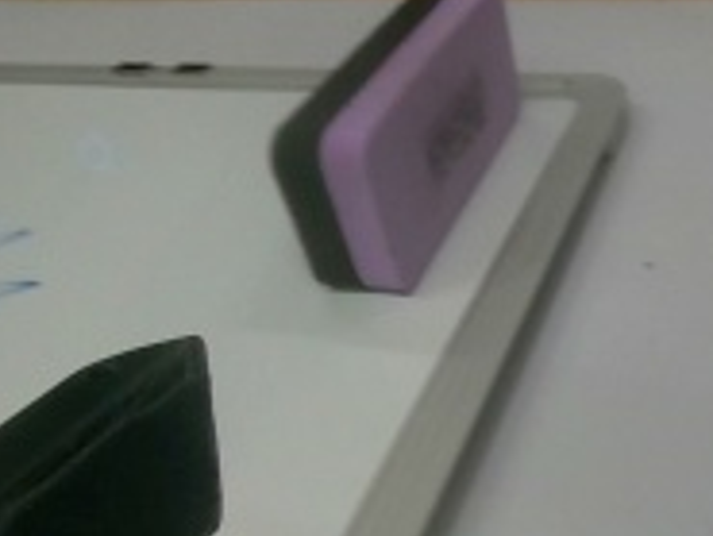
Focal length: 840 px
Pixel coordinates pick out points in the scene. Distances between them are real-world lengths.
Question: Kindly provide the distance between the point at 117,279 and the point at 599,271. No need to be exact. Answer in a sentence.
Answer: They're about 15 centimeters apart.

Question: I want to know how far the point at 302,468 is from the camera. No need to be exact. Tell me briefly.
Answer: Roughly 20 centimeters.

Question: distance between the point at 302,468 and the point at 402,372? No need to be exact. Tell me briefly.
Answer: Straight line: 4 centimeters.

